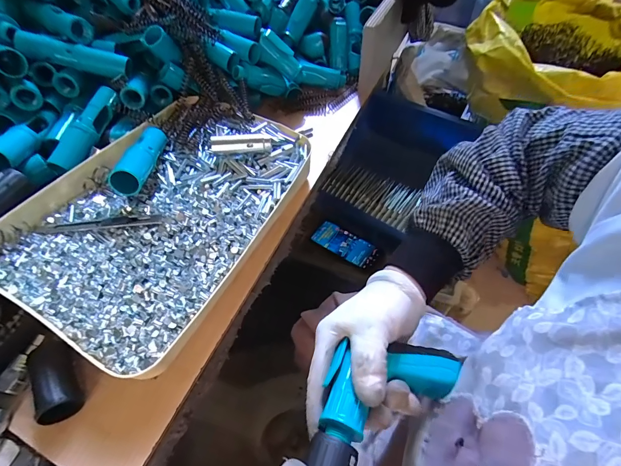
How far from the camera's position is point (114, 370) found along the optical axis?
0.852 ft

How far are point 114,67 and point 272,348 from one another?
551mm

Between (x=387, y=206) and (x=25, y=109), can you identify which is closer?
(x=25, y=109)

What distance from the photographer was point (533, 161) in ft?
0.994

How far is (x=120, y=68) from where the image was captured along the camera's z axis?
418mm

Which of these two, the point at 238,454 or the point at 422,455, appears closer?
the point at 422,455

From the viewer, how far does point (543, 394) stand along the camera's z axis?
0.198 meters

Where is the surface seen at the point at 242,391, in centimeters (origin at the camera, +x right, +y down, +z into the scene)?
(-17.2, 40.2, 83.0)

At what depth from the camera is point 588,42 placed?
2.326ft

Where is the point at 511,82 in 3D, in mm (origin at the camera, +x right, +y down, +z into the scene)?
(349, -260, 568)

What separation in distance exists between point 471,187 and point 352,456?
250mm

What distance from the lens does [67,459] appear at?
0.268m

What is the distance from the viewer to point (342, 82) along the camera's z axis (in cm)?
56.7

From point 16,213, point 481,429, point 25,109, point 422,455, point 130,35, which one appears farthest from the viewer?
point 130,35

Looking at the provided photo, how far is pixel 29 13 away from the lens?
449mm

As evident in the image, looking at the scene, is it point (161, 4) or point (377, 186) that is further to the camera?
point (377, 186)

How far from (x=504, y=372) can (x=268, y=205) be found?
0.259m

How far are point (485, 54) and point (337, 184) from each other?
0.354m

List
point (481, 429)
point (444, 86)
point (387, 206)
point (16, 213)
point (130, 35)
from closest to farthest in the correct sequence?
point (481, 429)
point (16, 213)
point (130, 35)
point (387, 206)
point (444, 86)

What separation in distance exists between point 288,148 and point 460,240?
8.97 inches

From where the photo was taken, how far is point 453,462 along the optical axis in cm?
24.2

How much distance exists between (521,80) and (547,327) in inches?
19.91

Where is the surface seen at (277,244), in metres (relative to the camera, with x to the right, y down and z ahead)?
(-0.039, 0.014, 0.387)
